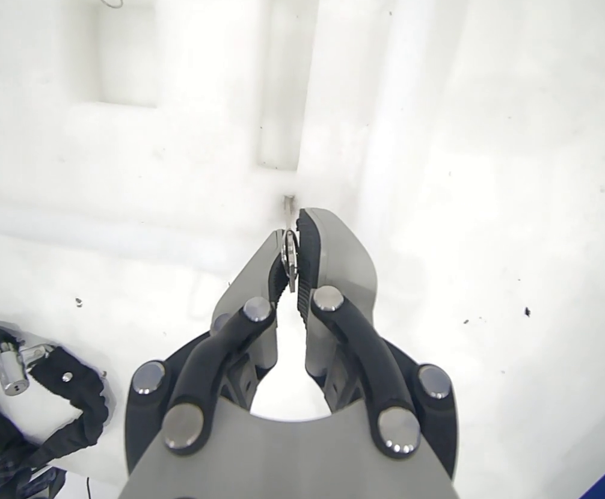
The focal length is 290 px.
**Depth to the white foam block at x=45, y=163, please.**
Its depth is about 15.9 cm.

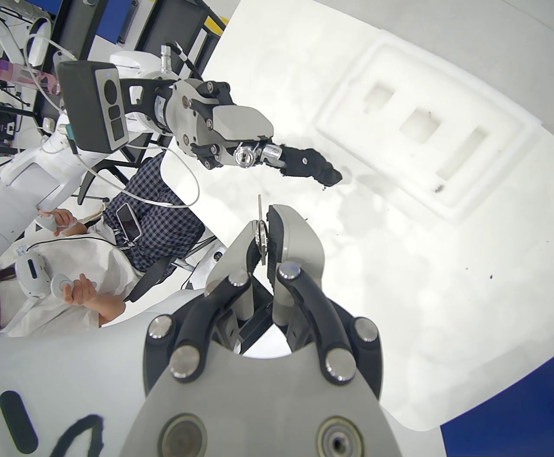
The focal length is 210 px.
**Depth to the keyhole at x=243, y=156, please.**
Its depth is about 19.5 cm.

